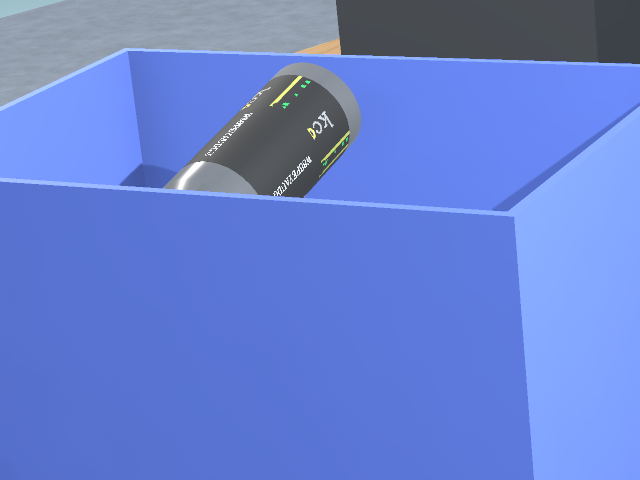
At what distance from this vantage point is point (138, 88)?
1.372 m

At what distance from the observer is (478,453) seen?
1033 millimetres

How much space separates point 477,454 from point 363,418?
61 mm

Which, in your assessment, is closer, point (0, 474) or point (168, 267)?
point (168, 267)

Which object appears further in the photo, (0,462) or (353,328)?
(0,462)

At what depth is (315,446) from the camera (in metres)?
1.077

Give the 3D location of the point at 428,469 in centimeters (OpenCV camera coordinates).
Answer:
(5.3, 11.1, 104.9)

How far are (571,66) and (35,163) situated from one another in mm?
322

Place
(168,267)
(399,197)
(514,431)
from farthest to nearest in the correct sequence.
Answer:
(399,197), (168,267), (514,431)

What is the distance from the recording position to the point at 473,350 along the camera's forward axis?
101.5 cm

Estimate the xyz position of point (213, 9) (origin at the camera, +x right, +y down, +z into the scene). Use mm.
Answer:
(-312, -676, 6350)

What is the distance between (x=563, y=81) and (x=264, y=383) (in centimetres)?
27.6

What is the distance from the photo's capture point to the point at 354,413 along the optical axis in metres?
1.059

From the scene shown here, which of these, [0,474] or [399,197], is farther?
[399,197]

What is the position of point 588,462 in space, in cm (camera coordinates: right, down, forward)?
(13.4, 11.1, 108.4)

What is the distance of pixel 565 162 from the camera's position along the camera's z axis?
1246 millimetres

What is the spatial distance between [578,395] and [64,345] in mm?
271

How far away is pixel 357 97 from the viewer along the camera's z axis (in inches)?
51.09

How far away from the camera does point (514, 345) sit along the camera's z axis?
3.291ft

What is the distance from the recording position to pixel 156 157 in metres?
1.383

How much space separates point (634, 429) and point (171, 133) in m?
0.386

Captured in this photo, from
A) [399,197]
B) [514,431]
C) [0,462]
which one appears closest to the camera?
[514,431]

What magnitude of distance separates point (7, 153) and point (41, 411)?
0.593 ft
